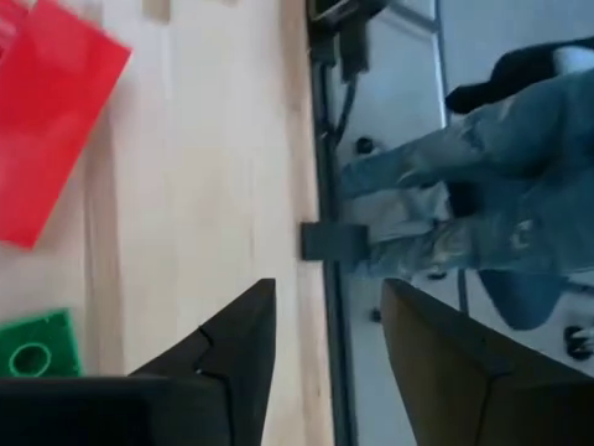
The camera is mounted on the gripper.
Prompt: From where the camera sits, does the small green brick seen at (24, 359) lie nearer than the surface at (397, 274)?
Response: Yes.

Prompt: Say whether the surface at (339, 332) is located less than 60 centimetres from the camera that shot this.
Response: Yes.

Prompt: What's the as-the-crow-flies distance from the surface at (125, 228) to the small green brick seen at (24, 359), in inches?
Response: 2.7

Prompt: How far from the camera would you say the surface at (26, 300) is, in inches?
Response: 6.6

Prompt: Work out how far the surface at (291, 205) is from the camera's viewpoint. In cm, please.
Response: 25.7

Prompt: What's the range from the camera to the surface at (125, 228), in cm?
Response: 19.5

